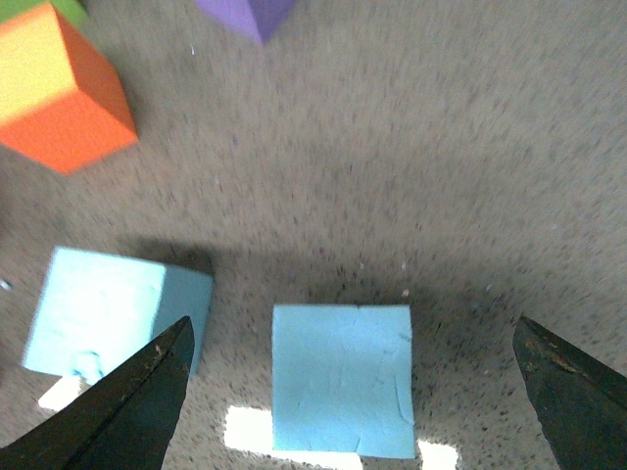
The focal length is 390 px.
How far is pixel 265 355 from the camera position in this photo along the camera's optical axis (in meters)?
0.217

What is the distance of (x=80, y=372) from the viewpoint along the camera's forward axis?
168 mm

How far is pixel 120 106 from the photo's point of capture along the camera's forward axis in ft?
0.832

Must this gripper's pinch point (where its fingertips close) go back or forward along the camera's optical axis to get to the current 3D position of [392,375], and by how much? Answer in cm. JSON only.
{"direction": "forward", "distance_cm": 4.9}

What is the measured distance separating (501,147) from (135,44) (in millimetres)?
256

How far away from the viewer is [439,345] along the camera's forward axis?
207mm

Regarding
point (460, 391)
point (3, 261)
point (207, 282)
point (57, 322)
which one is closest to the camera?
point (57, 322)

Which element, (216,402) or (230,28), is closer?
(216,402)

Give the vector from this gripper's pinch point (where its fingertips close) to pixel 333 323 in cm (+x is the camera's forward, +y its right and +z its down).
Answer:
(5.7, 0.0, 1.1)

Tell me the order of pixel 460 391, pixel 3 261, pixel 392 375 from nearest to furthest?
pixel 392 375 → pixel 460 391 → pixel 3 261

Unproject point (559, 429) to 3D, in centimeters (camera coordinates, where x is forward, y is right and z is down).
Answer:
(8.4, 5.4, 4.1)

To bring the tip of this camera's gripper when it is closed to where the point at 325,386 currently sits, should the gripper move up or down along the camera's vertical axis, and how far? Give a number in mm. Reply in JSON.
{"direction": "down", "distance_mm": 34}

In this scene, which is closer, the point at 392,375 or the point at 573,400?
the point at 573,400

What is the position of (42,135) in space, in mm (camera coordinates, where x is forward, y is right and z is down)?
(224, -157, -61)

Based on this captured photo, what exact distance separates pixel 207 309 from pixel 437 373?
0.430ft

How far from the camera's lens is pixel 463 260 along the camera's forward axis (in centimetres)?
21.5

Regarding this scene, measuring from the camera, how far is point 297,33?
0.260 m

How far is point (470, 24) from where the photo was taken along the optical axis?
0.246 m

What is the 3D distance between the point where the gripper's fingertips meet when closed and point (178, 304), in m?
0.117

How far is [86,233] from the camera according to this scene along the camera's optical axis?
0.247 meters

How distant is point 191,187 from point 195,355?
0.102m

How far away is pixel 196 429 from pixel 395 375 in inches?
4.98

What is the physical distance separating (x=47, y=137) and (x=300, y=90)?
0.505 ft

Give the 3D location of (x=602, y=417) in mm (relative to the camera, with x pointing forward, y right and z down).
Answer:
(73, 55, 34)

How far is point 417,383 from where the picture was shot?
0.204 metres

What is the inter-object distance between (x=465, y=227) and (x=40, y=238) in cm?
26.5

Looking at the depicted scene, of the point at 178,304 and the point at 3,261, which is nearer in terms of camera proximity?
the point at 178,304
